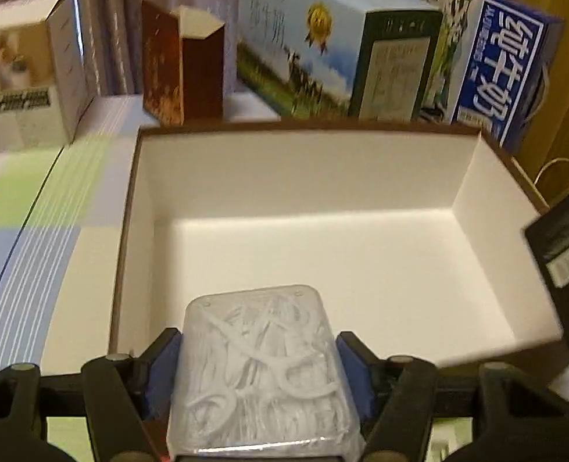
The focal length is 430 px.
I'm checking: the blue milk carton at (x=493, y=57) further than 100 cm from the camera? no
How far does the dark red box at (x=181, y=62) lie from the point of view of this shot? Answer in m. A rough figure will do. 0.46
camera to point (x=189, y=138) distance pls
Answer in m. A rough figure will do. 0.37
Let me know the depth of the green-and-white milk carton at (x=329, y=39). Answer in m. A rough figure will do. 0.44
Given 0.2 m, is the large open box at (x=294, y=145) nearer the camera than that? no
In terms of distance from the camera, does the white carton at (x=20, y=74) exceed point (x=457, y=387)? yes
